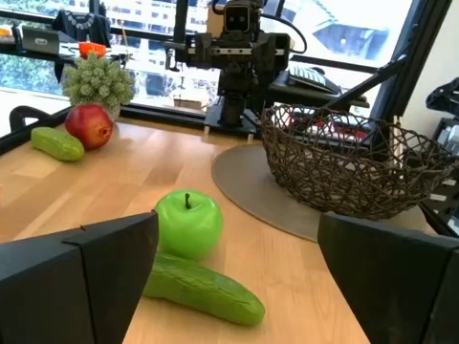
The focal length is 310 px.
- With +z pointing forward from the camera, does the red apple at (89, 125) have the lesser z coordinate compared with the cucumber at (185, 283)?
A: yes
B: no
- B
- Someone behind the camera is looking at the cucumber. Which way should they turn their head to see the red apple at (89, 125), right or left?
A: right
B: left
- B
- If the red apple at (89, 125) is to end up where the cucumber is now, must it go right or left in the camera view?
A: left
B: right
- B
